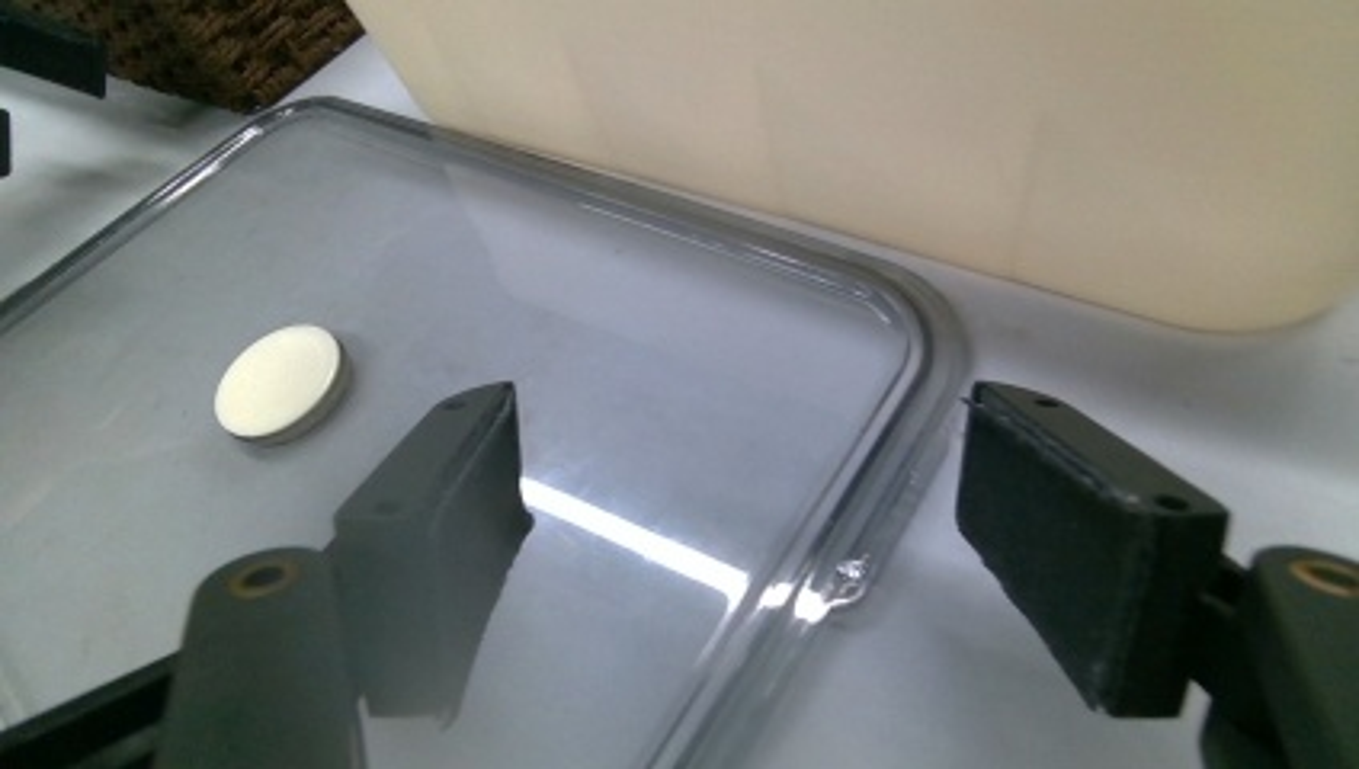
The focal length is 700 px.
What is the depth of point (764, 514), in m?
0.137
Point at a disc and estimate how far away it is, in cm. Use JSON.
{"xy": [283, 382], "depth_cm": 18.3}
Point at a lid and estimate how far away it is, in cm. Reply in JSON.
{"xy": [684, 338], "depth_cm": 16.9}
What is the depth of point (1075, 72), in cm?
10.9
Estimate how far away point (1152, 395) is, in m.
0.133
